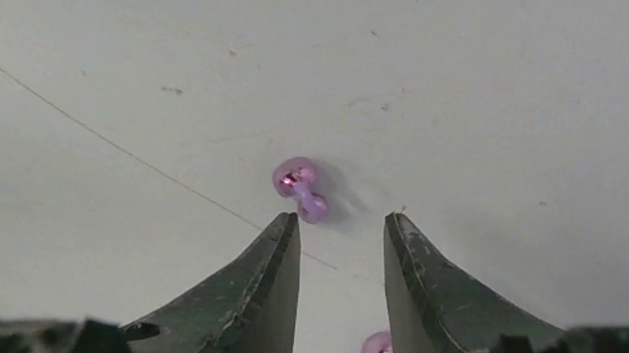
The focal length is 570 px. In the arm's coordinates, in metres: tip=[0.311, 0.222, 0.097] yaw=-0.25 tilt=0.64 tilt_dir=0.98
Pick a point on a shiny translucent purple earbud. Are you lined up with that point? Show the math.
Shiny translucent purple earbud: at (297, 173)
Going straight down, the gripper lands at: (290, 144)
Gap right in the image ≈ 0.002 m
Gap up in the image ≈ -0.011 m
Image right, in the arm's axes = (cos(yaw), sin(yaw)) = (cos(-0.25), sin(-0.25)) = (0.969, -0.247)
Image up, in the arm's axes = (-sin(yaw), cos(yaw)) = (0.247, 0.969)
Move = gap right × image right + gap up × image up = 0.002 × (0.969, -0.247) + (-0.011) × (0.247, 0.969) = (-0.001, -0.011) m
Goal = tip + move = (0.311, 0.222) + (-0.001, -0.011) = (0.310, 0.211) m
Distance to move = √((-0.001)² + (-0.011)²) = 0.011 m
Lined up (within 0.02 m)? 0.011 < 0.02, so yes
